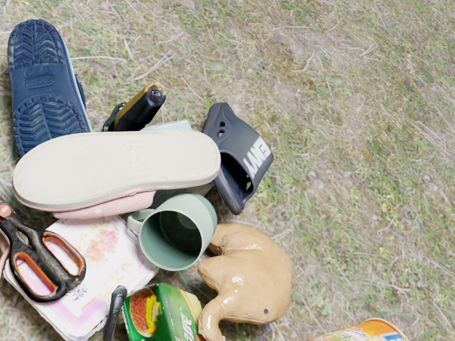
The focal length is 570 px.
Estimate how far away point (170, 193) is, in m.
0.803
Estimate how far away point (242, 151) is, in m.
0.828
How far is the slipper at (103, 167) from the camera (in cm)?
74.1
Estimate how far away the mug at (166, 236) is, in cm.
75.2
